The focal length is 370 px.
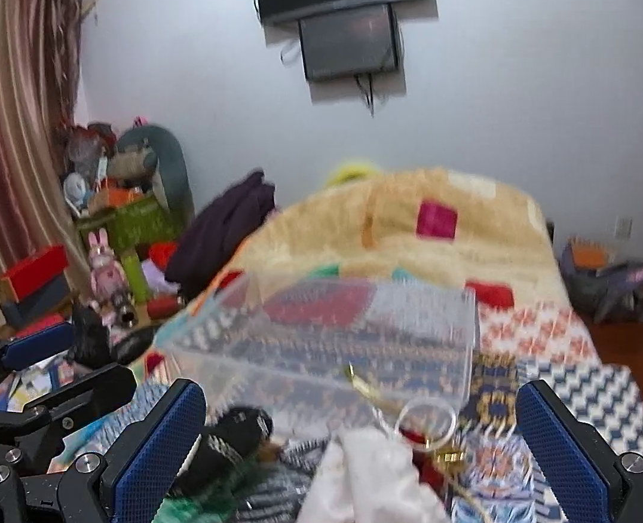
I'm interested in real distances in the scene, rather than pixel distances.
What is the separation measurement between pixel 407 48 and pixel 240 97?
0.804 m

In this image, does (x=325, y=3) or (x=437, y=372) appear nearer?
(x=437, y=372)

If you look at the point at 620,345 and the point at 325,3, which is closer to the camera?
the point at 620,345

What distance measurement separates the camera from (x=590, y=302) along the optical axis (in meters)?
1.133

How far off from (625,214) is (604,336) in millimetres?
668

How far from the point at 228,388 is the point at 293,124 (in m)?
1.512

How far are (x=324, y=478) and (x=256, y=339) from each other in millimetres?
253

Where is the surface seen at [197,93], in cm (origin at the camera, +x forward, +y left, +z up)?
(167.7, 64.6, 85.5)

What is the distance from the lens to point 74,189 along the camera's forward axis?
1.725m

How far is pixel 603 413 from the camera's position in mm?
246

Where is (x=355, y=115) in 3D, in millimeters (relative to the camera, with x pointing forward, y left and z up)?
(1520, -138, 639)

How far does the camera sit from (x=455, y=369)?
0.344 meters

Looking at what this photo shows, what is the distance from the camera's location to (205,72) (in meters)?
1.619

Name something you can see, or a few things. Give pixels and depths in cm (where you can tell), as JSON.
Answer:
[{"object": "folded orange blanket", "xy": [406, 233], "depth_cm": 76.8}, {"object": "ring", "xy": [430, 424]}, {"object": "white cloth pouch", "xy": [364, 508], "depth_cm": 16.3}]

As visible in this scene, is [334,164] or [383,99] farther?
[334,164]

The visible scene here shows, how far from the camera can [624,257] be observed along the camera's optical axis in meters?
1.100

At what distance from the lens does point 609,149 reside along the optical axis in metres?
1.201

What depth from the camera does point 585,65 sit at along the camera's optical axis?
42.90 inches
